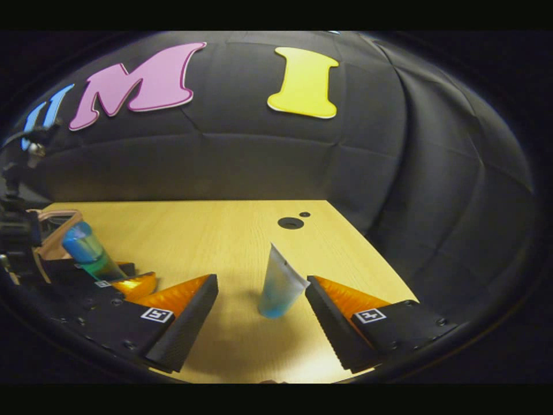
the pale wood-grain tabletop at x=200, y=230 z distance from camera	0.329 m
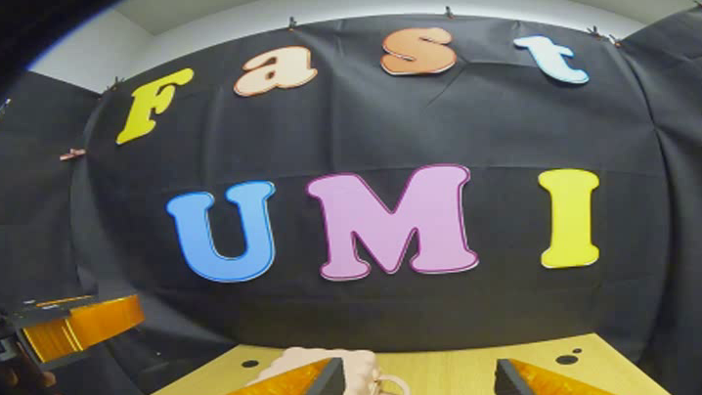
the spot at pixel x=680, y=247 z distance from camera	0.491 m
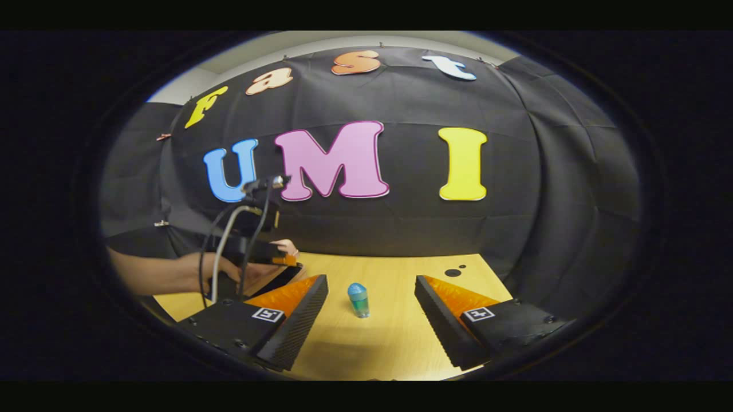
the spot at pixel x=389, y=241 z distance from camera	0.632 m
